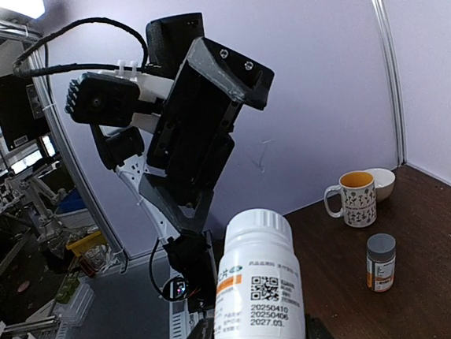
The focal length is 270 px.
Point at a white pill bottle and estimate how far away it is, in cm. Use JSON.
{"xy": [260, 331], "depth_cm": 7.1}
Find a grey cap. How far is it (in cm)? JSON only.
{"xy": [380, 244], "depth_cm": 41.6}
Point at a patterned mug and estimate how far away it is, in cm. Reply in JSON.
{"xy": [356, 188], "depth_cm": 57.5}
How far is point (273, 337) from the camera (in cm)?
7.0
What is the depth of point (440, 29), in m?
0.503
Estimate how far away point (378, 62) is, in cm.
74.3
